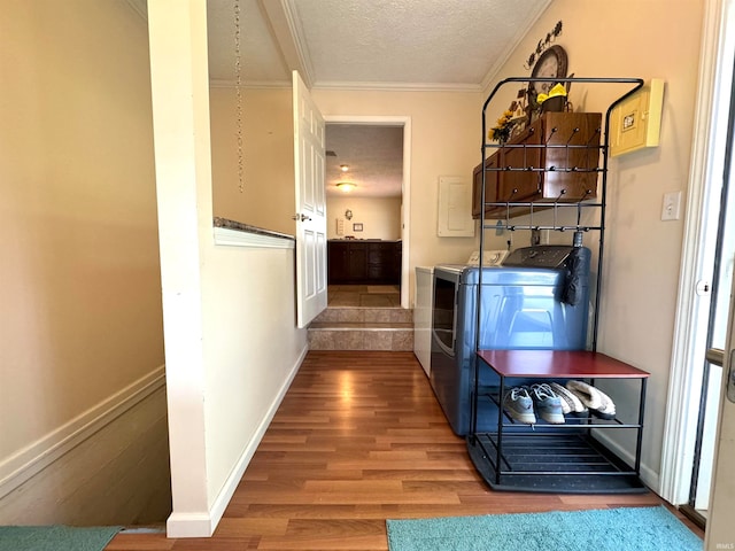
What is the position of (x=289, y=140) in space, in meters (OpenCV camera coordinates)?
(-0.81, -1.42, 3.23)

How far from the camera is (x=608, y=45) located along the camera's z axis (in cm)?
156

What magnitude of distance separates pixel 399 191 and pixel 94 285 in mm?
6377

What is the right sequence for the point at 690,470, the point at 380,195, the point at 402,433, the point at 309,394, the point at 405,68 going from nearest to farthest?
the point at 690,470, the point at 402,433, the point at 309,394, the point at 405,68, the point at 380,195

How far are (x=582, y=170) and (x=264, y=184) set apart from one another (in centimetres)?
281

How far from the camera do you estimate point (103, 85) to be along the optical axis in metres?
1.87

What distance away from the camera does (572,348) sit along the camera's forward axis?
1604 mm

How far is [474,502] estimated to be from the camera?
1229 mm

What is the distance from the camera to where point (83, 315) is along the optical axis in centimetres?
169

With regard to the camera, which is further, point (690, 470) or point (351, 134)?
point (351, 134)

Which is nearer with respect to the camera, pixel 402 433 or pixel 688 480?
pixel 688 480

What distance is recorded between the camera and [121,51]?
201 centimetres

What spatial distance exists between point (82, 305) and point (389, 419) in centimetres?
184

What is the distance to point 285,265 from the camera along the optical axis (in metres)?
2.20

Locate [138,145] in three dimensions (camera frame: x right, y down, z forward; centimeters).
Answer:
(-162, -92, 217)

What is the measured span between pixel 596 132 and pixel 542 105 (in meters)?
0.36

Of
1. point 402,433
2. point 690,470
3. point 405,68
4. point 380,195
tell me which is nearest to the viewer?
point 690,470

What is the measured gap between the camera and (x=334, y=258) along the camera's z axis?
6.20 meters

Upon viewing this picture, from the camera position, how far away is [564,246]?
1684mm

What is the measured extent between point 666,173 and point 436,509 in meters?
1.62

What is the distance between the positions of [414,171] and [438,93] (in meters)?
0.81

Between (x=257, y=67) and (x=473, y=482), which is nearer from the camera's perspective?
(x=473, y=482)

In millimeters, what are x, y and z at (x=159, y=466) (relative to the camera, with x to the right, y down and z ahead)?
(-1481, 1359, 2188)
